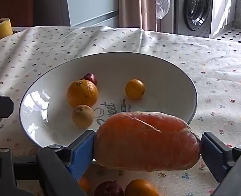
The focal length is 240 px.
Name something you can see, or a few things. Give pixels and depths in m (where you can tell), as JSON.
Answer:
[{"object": "white plate", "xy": [175, 78], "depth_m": 0.299}, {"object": "dark red fruit", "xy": [90, 78]}, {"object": "small kumquat", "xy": [135, 89], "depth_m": 0.305}, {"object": "small orange fruit", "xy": [142, 190], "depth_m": 0.189}, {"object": "tan longan", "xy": [82, 115], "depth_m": 0.265}]

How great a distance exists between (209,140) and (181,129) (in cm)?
1.7

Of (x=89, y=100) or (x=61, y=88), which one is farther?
(x=61, y=88)

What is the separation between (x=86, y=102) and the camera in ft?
0.950

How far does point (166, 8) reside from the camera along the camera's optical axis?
58.61 inches

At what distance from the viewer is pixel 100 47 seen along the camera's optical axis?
456 millimetres

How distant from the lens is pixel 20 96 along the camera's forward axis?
1.147ft

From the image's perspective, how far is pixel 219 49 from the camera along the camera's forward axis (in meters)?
0.436

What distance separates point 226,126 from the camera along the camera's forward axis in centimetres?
26.2

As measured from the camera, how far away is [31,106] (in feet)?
0.905

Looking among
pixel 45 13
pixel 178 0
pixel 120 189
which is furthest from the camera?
pixel 178 0

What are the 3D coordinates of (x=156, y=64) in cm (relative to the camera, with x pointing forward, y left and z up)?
(32.7, -5.0, 4.6)

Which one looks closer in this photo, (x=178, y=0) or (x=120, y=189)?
(x=120, y=189)

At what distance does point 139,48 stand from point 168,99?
187mm

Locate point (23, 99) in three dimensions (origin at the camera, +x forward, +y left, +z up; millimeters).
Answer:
(275, 117, -3)

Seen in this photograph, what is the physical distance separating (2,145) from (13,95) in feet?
0.353

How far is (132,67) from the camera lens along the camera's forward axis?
34.1cm

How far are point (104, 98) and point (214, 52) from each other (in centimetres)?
23.7
